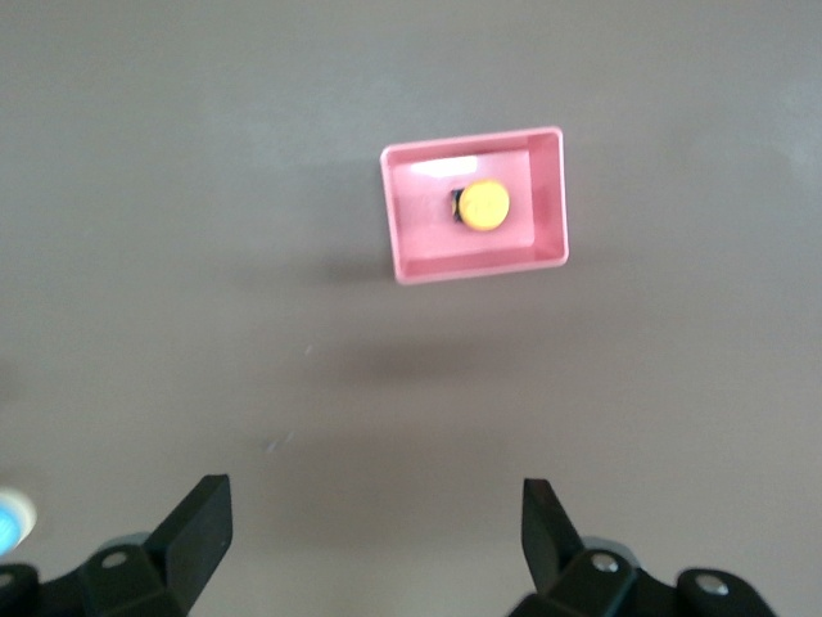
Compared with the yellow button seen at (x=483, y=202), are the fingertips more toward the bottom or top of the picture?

The fingertips are nearer the bottom of the picture than the yellow button seen at (x=483, y=202).

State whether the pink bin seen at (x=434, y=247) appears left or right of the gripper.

Right!

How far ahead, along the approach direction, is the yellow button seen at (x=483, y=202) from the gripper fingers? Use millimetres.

About 237 mm.

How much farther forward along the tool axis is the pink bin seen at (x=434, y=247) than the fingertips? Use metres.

That'd be 0.32 m.

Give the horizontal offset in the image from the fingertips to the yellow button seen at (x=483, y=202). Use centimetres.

Close to 7 cm right.

